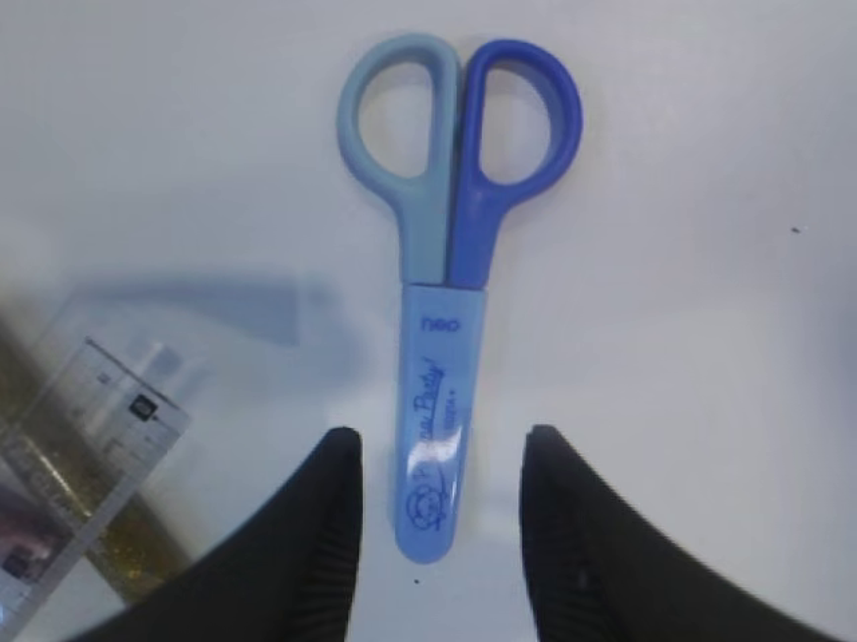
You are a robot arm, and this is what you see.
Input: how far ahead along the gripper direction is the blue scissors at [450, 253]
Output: 0.044m
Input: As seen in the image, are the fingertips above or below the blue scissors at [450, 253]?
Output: below
